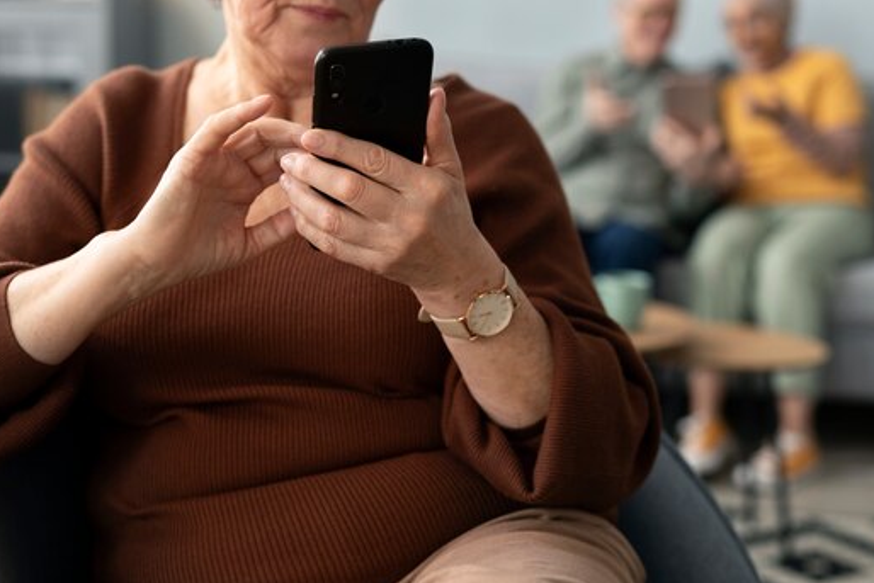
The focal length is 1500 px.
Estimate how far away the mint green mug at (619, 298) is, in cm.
273.4
